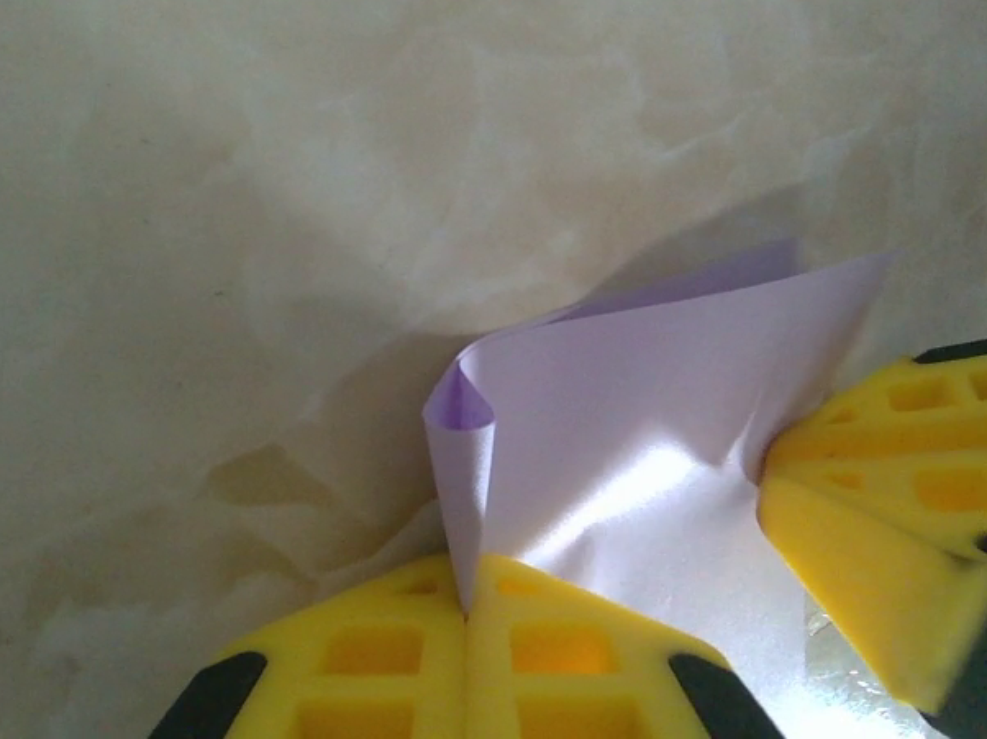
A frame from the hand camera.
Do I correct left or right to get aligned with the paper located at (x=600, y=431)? Right!
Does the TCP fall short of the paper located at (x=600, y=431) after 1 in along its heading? nope
